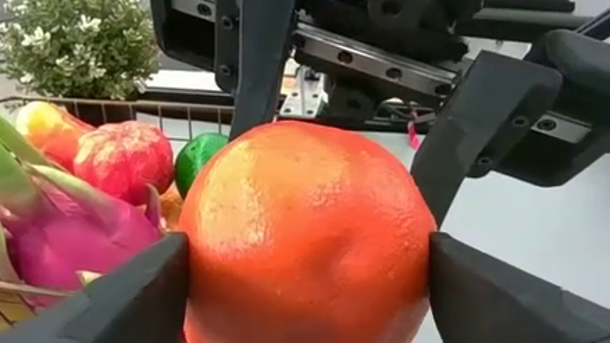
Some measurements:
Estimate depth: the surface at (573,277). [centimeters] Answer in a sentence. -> The range from the camera to the surface at (573,277) is 40.5cm.
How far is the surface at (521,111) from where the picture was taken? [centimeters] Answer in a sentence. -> The surface at (521,111) sits 15.6cm from the camera.
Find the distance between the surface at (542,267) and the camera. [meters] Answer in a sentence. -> The surface at (542,267) lies at roughly 0.413m from the camera.
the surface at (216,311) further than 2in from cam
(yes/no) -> yes
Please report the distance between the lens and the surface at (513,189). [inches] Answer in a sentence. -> The surface at (513,189) sits 19.9in from the camera.
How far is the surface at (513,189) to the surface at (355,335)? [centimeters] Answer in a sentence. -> Between the surface at (513,189) and the surface at (355,335), the distance is 46.3cm.
